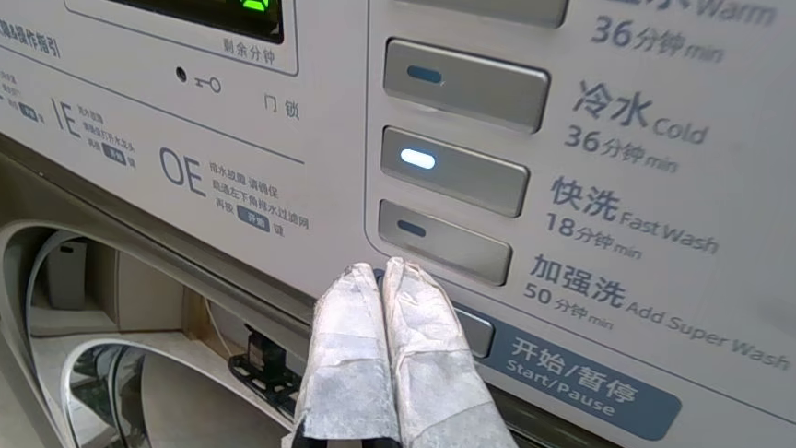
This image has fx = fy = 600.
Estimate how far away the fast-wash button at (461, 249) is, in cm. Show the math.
Actual size ≈ 2.8 cm
Opposite edges: (379, 219), (507, 267)
Size in pixels = √((507 − 379)² + (267 − 219)²) = 137 px
Distance from the camera = focal length × actual size / size in pixels = 600 × 2.8 / 137 = 12.3 cm
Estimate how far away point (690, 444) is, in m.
0.109
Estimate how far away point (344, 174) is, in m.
0.124
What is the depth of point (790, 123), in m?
0.075
